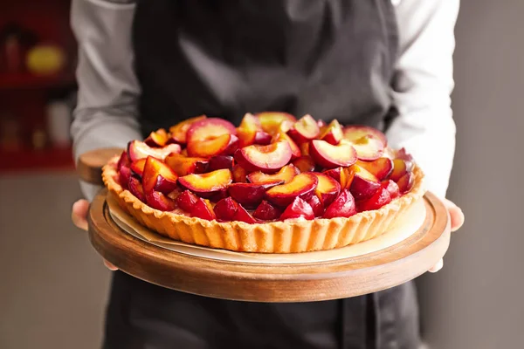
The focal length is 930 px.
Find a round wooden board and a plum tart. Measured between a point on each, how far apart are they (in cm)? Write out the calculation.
Round wooden board: pixel (272, 276), depth: about 67.3 cm
Plum tart: pixel (265, 182), depth: about 72.5 cm
Offset across the image: about 6.8 cm
Depth offset = 72.5 - 67.3 = 5.2 cm
Straight-line distance = sqrt(offset across the image^2 + depth offset^2) = sqrt(6.8^2 + 5.2^2) = 8.6 cm
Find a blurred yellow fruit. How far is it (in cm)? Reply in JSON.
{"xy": [45, 59], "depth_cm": 211.7}
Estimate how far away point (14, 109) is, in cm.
224.7
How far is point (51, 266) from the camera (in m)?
1.728
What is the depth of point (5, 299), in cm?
159.8
